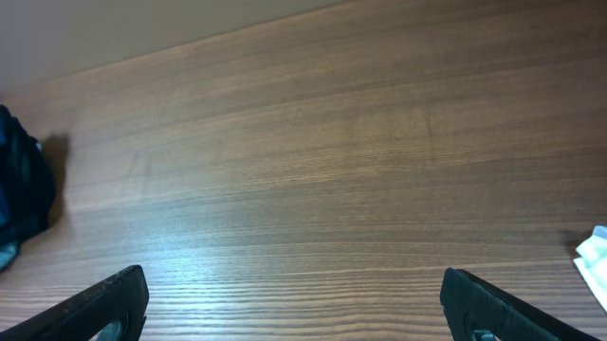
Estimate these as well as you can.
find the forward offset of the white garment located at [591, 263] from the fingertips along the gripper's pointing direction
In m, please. 0.153 m
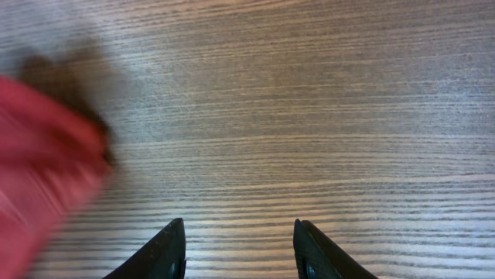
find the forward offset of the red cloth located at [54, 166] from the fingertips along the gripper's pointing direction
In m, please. 0.074 m
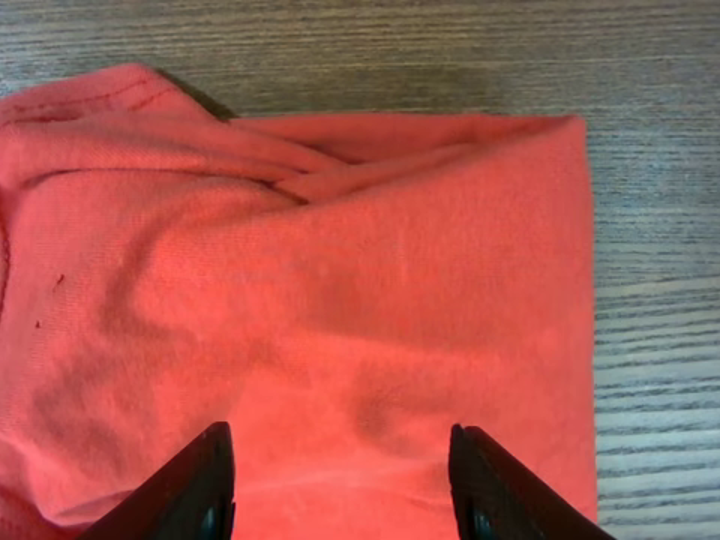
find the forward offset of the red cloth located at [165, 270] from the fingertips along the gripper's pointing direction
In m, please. 0.049 m
